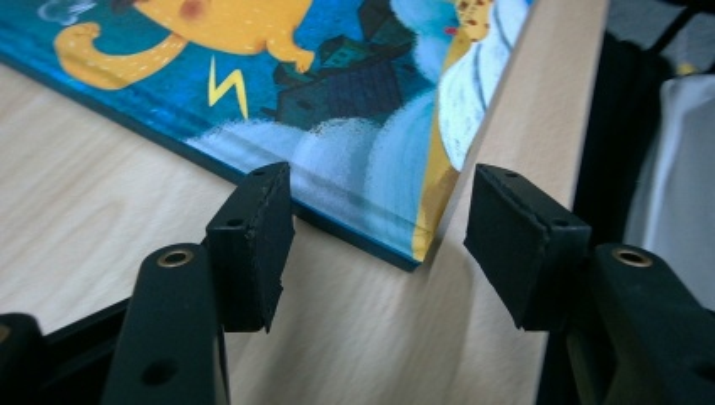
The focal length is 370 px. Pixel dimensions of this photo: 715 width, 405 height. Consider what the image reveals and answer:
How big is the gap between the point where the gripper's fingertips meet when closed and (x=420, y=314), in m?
0.034

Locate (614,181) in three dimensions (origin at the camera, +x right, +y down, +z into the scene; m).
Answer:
(0.142, -0.012, 0.201)

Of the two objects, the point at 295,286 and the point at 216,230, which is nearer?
the point at 216,230

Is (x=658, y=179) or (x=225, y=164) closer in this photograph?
(x=225, y=164)

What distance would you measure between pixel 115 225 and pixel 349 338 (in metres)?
0.079

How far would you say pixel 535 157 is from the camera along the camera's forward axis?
5.54 inches

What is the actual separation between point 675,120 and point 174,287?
0.273 meters

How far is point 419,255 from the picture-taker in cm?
10.3

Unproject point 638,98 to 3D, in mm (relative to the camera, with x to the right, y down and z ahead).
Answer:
(185, -69, 239)

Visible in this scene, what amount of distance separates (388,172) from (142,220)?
7.8cm

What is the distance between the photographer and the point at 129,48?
0.406ft

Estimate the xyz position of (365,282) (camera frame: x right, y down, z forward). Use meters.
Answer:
(0.002, 0.024, 0.109)

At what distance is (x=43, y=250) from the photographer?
0.105m

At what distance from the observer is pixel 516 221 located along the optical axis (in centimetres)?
8.0

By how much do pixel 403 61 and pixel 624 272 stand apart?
4.23 inches

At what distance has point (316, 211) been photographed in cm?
10.4

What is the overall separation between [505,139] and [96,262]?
145mm

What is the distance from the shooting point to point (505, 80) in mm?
160

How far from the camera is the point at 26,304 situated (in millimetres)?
98

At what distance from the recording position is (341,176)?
0.360ft

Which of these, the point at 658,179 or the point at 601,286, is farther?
the point at 658,179

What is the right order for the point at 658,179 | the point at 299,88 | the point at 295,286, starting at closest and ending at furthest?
the point at 295,286
the point at 299,88
the point at 658,179

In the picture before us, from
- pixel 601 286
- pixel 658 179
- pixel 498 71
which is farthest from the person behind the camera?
pixel 658 179

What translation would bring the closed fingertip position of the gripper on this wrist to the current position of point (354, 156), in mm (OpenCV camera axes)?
(-11, -17, 3)

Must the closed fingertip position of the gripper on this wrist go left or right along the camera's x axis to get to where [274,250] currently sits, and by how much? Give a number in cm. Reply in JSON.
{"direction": "left", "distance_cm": 2.9}

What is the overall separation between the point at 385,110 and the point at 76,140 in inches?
3.89

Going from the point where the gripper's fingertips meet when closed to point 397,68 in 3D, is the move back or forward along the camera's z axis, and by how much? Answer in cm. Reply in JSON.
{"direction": "forward", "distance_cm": 2.8}
